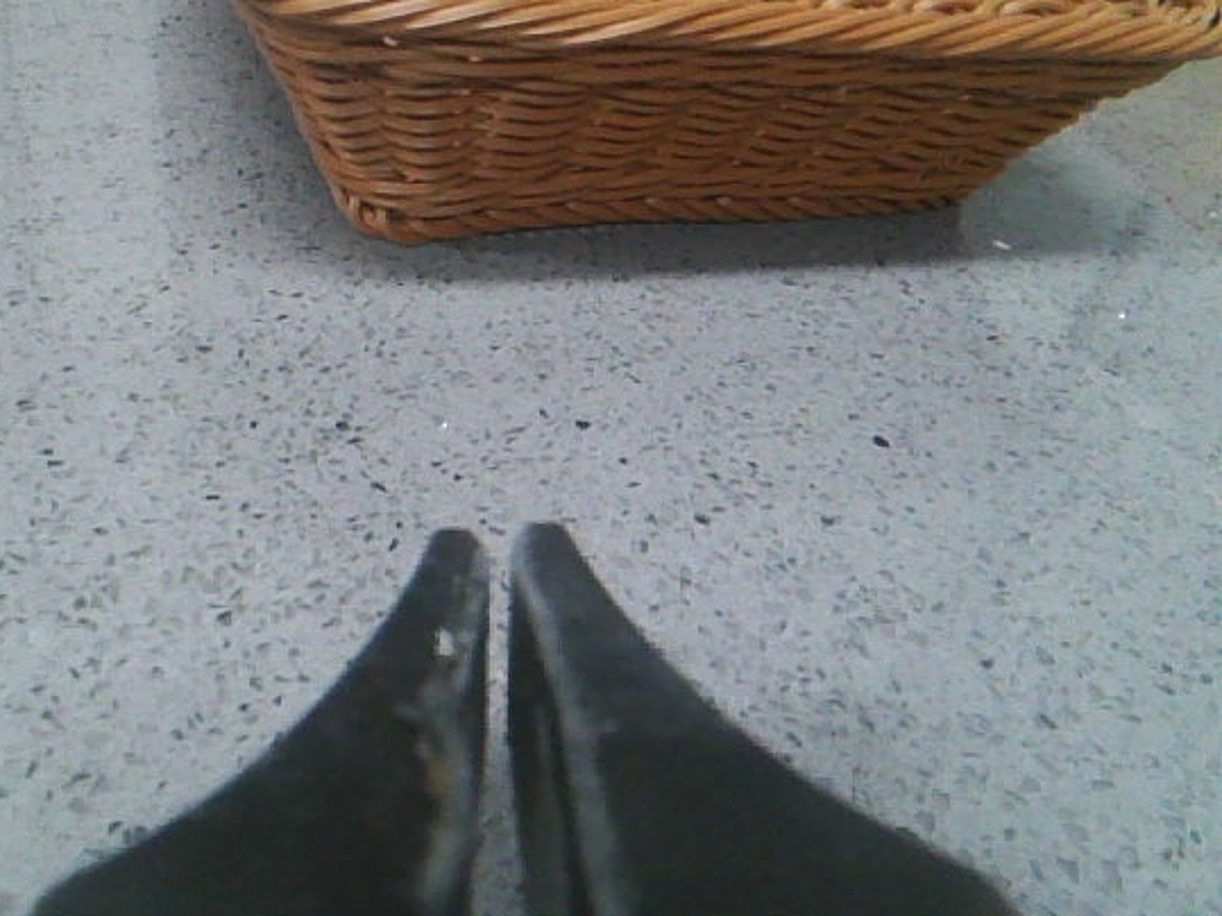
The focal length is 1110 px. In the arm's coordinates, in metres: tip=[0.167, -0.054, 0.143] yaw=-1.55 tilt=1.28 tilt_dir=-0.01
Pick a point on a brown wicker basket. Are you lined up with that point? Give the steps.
Brown wicker basket: at (679, 96)
Spot straight below the gripper: (444, 848)
Gap right in the picture ~ 0.037 m
Gap up in the picture ~ 0.138 m
Picture right, in the arm's axes = (cos(yaw), sin(yaw)) = (cos(-1.55), sin(-1.55)) = (0.021, -1.000)
Picture up, in the arm's axes = (-sin(yaw), cos(yaw)) = (1.000, 0.021)
Move = gap right * picture right + gap up * picture up = 0.037 * (0.021, -1.000) + 0.138 * (1.000, 0.021) = (0.139, -0.034) m
Goal = tip + move = (0.167, -0.054) + (0.139, -0.034) = (0.306, -0.088) m
Distance to move = sqrt(0.139**2 + (-0.034)**2) = 0.143 m
Lined up (within 0.02 m)? 0.143 >= 0.02, so no
